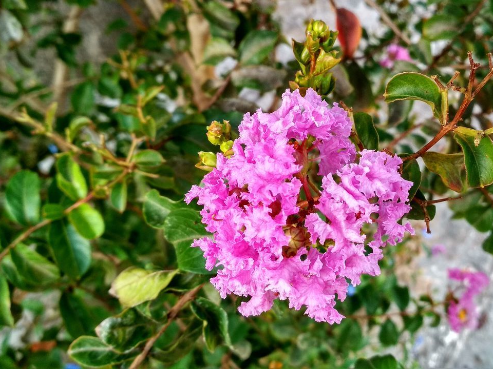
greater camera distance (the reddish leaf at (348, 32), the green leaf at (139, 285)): the reddish leaf
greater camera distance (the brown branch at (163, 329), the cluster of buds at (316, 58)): the brown branch
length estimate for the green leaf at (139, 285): 4.4 centimeters
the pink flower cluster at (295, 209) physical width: 11.4 centimeters
